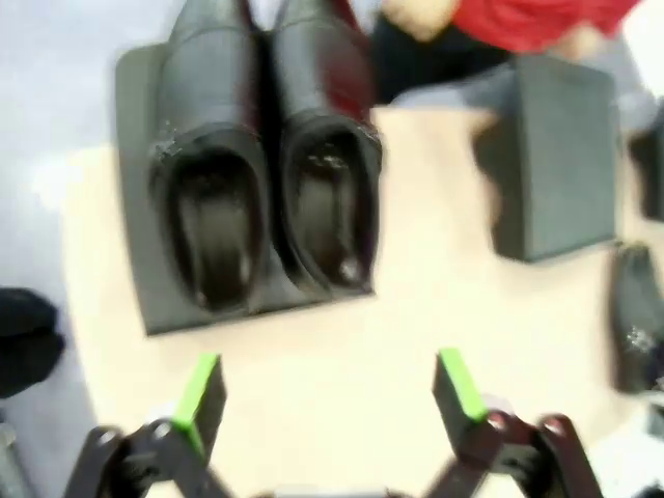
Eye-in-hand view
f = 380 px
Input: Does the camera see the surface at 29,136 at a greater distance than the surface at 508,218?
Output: Yes
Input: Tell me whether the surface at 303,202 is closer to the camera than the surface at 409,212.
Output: Yes
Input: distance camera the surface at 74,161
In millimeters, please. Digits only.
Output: 340
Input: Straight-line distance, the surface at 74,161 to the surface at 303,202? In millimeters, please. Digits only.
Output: 297
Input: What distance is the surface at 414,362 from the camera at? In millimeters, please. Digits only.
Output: 414
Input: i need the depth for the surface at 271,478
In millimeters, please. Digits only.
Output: 365
